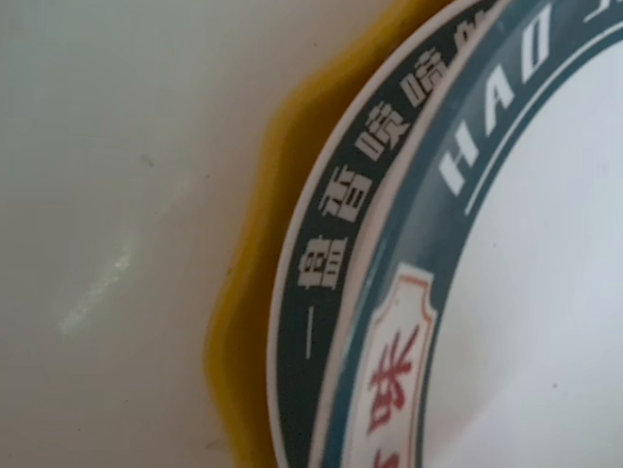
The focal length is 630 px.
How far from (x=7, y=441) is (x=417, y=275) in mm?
135

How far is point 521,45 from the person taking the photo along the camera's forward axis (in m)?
0.08

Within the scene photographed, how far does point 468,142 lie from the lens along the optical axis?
8.4 centimetres

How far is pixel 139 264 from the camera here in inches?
6.75

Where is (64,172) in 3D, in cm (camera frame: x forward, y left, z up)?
(16.6, 5.6, 1.5)

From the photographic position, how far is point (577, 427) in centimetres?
14.4

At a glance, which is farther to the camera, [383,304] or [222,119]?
[222,119]

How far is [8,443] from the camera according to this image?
0.590 feet

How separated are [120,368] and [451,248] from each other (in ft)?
0.38

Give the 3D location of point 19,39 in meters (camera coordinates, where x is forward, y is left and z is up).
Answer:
(0.159, 0.064, 0.043)

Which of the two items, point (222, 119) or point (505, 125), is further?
point (222, 119)

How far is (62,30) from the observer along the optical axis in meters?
0.16

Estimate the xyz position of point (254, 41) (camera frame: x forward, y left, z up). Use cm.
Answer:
(16.1, 1.3, 4.5)

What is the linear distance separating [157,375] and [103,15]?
0.08 meters

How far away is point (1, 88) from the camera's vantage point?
0.527 feet

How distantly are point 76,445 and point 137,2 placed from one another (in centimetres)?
10.4

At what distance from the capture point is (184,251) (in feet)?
0.56

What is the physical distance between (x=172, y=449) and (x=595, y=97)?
0.14m

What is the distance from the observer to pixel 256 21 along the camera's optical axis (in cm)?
16.0

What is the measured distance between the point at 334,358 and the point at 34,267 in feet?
0.37
